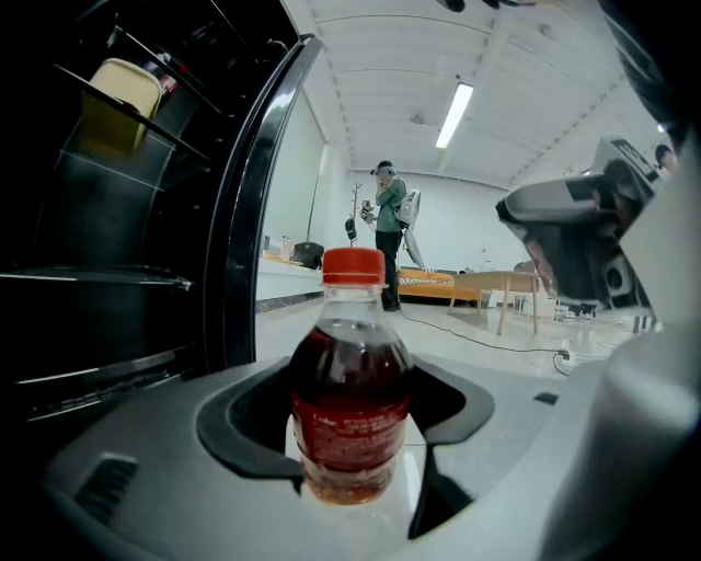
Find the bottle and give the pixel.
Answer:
(351, 382)

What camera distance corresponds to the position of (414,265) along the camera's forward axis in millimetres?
3094

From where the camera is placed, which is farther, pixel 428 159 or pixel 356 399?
pixel 428 159

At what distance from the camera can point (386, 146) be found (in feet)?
8.673

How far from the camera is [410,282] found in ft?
8.186

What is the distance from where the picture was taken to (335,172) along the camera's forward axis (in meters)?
2.442

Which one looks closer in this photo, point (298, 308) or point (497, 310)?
point (298, 308)

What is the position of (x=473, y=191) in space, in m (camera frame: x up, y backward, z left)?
(1.934, -2.918, -2.719)

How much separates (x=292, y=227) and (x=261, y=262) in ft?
3.067

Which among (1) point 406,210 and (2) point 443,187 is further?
(2) point 443,187

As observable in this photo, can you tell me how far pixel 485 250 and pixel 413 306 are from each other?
7.003 ft

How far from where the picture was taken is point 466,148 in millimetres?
2236

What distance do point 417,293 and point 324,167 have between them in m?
2.457

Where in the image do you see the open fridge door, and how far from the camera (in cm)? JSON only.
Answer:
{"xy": [255, 208], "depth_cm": 21.8}

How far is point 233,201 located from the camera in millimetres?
194

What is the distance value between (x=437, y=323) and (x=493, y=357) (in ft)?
2.213

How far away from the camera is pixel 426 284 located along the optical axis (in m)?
2.446

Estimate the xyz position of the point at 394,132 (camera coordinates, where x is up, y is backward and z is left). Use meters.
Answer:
(2.535, -2.259, -0.761)

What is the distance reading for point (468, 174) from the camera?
2.882 meters
